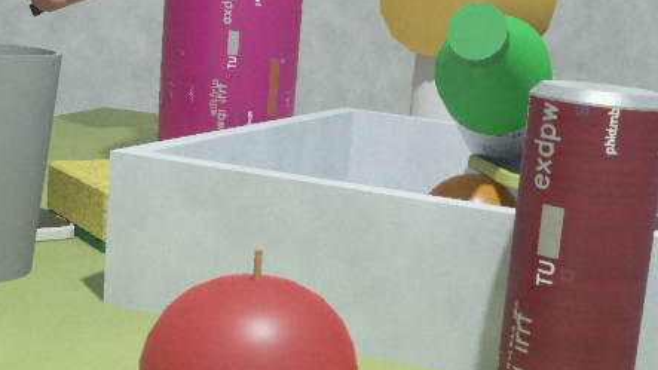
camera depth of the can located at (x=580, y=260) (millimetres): 379
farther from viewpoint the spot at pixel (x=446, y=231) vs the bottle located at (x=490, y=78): bottle located at (x=490, y=78)
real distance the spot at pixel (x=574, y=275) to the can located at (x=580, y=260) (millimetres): 6
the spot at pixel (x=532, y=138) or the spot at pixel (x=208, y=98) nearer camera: spot at pixel (x=532, y=138)
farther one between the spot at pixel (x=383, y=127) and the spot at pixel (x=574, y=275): spot at pixel (x=383, y=127)
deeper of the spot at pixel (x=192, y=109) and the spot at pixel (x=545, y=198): spot at pixel (x=192, y=109)
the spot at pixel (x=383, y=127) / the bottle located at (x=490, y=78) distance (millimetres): 230
